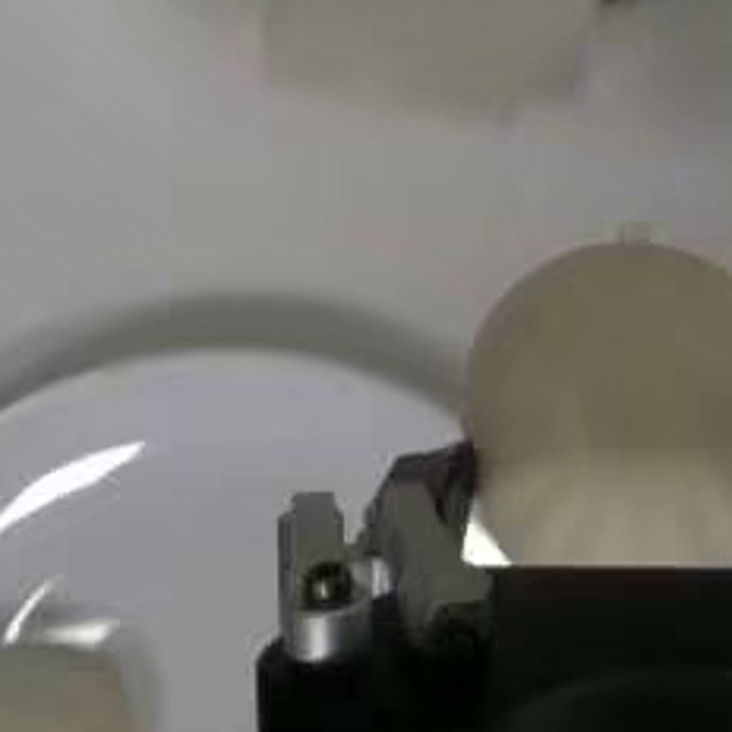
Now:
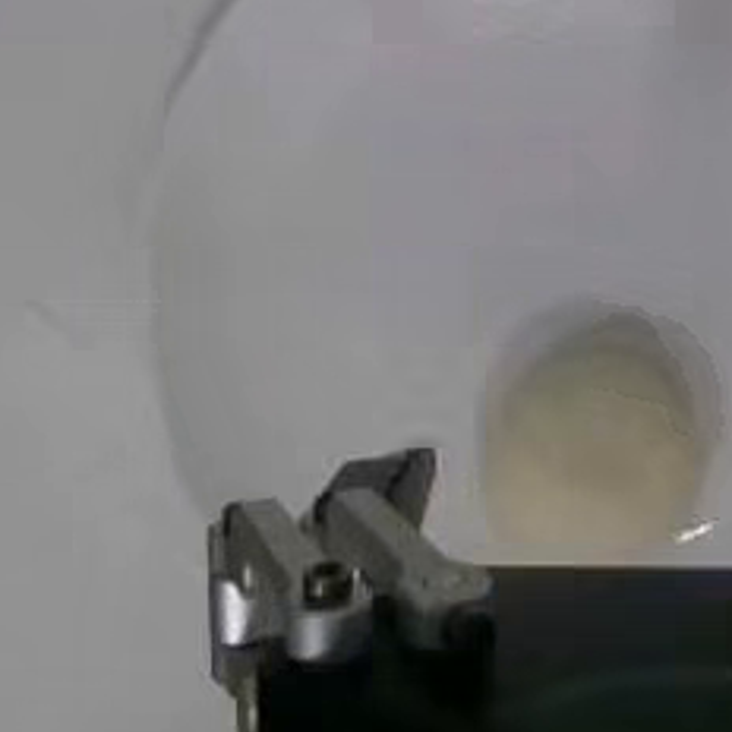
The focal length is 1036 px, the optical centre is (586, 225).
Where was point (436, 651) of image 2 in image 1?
on the gripper
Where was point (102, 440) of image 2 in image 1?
out of view
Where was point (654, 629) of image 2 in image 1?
on the gripper
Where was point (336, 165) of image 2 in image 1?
out of view
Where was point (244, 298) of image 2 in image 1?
out of view
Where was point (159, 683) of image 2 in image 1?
out of view
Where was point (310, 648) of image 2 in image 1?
on the gripper
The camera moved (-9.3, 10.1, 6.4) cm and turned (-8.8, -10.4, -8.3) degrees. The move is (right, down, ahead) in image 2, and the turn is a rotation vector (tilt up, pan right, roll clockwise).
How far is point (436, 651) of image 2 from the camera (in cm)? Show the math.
Match in image 1: it moves with the camera, so can't triangulate
Depth by eye ~ 14.4 cm
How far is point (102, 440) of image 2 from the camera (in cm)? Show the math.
Match in image 1: out of view, so can't triangulate
Depth by eye ~ 37.3 cm
